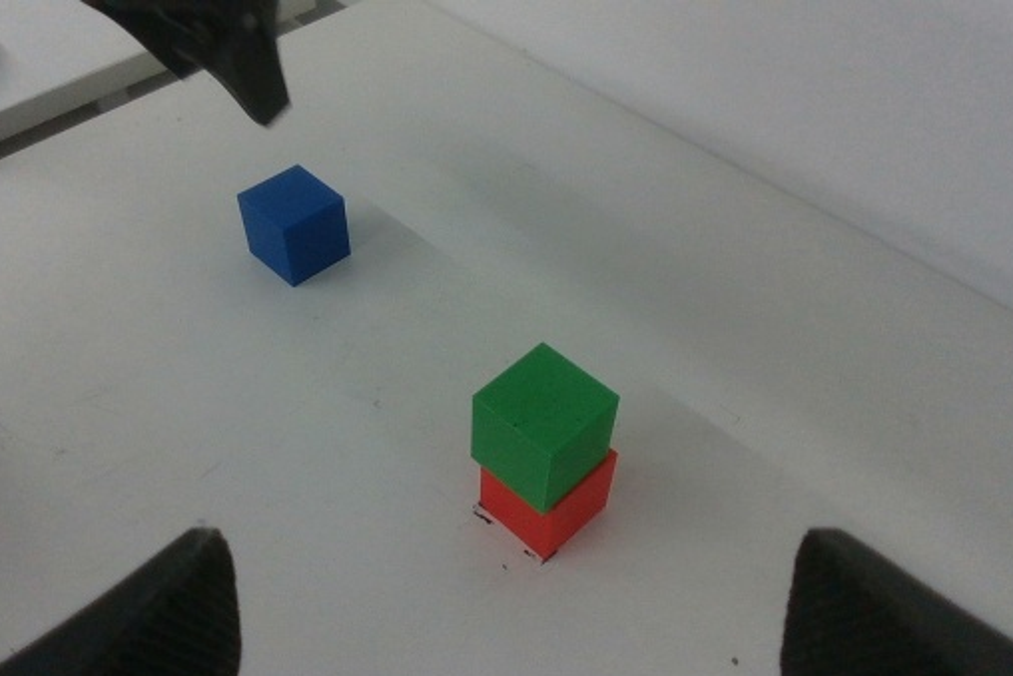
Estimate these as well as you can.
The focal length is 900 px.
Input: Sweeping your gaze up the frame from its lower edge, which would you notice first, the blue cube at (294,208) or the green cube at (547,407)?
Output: the green cube
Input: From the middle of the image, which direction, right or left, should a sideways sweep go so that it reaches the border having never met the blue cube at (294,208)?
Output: right
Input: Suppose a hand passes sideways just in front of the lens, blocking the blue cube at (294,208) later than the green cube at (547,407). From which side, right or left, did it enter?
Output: right
